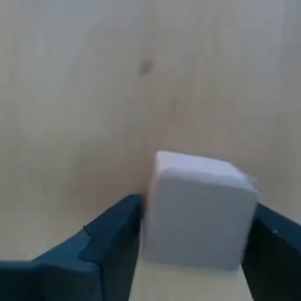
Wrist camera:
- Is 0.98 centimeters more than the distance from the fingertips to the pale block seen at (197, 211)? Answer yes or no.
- No.
